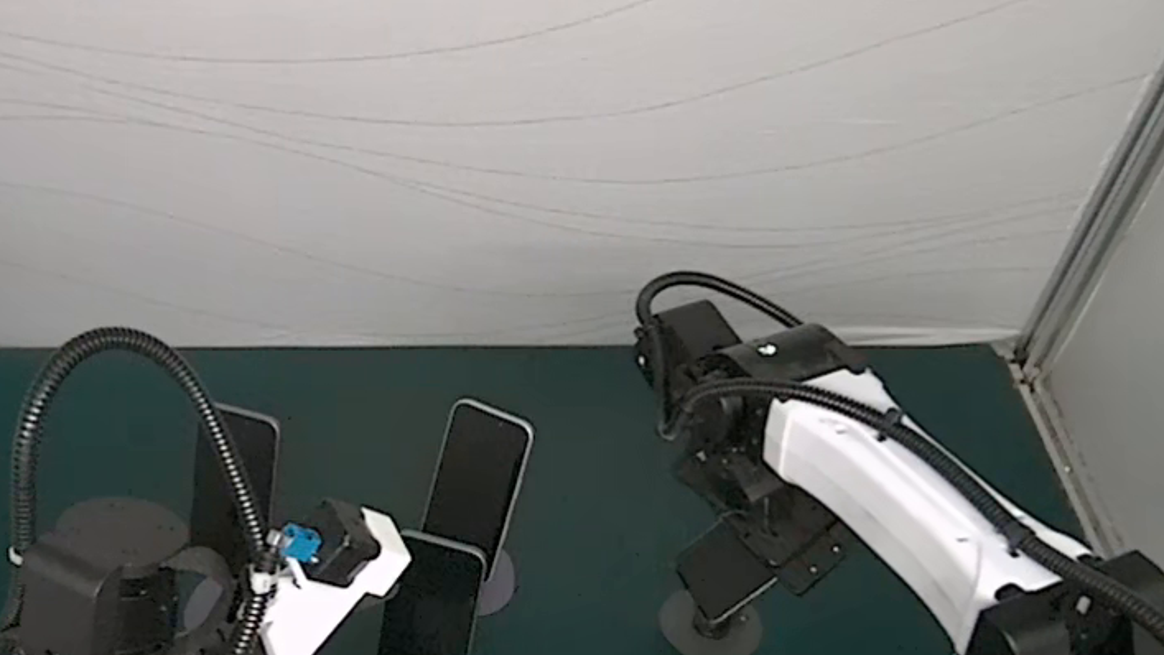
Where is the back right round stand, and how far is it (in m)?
(725, 642), 1.031 m
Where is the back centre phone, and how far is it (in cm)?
(484, 456), 97.2 cm
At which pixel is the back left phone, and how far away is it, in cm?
(234, 476), 55.1 cm
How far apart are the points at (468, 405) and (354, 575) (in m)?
0.42
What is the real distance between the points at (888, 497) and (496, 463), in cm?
39.6
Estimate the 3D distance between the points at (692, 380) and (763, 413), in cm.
5.6
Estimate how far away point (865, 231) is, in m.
1.16
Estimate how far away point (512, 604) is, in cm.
105.0
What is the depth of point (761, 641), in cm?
103.4
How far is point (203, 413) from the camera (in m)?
0.55
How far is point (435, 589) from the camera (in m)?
0.88
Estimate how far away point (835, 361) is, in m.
0.69
